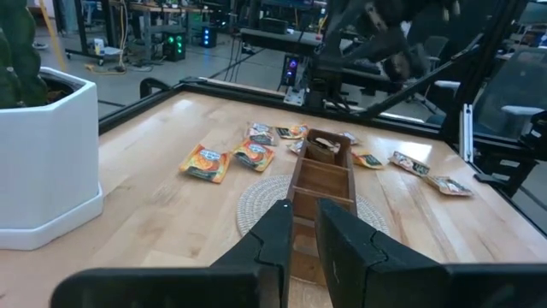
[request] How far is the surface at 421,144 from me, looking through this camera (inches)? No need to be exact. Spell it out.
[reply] twenty-seven inches
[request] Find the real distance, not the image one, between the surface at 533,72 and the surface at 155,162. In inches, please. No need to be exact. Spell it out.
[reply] eighty inches
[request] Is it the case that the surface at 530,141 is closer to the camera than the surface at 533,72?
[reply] yes
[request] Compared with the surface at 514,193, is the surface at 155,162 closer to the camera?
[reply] yes
